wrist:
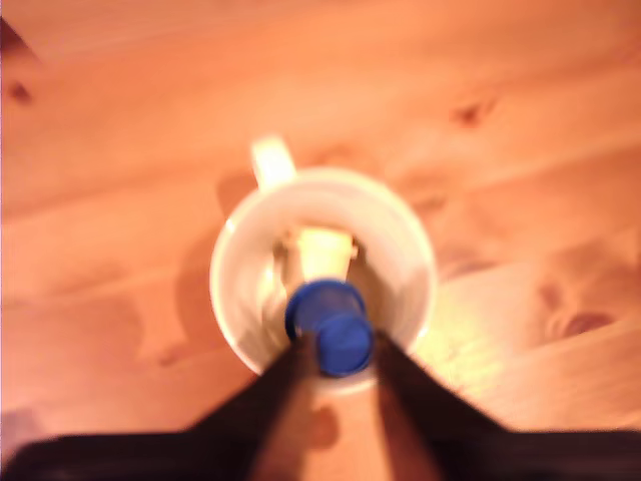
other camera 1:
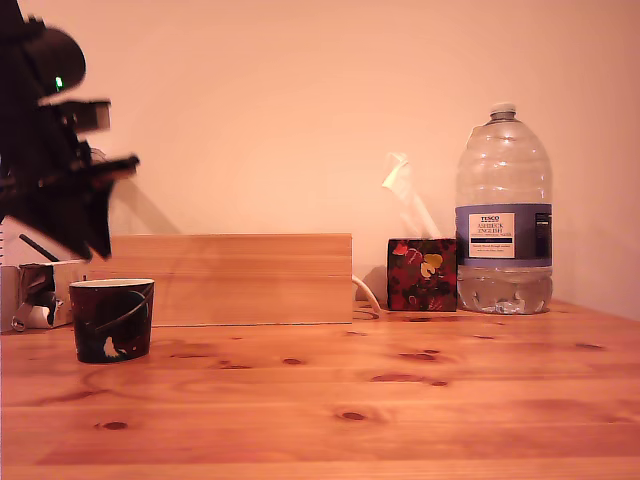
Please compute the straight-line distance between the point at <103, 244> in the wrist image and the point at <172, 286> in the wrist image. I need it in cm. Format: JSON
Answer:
{"value_cm": 4.2}
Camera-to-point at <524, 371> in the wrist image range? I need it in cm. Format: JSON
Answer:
{"value_cm": 23.9}
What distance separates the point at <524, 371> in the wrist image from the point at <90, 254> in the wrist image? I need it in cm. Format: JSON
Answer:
{"value_cm": 23.4}
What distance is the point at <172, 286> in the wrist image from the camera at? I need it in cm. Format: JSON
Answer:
{"value_cm": 23.4}
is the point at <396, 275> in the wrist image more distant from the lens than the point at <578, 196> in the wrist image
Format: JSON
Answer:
{"value": false}
